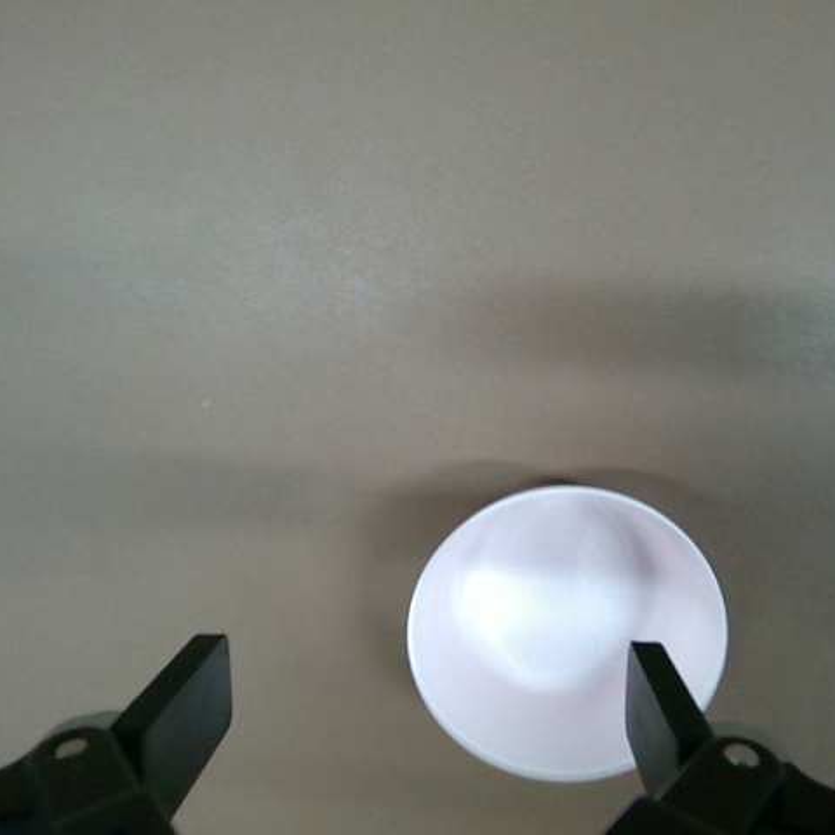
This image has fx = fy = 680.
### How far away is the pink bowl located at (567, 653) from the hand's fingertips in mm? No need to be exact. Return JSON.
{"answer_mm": 149}

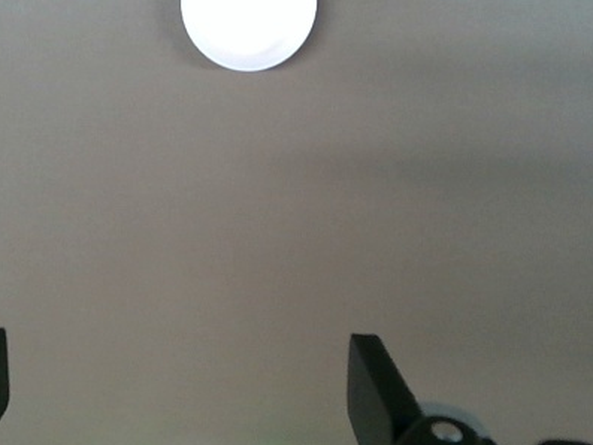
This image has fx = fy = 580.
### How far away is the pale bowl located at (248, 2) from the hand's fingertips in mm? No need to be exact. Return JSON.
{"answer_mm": 441}

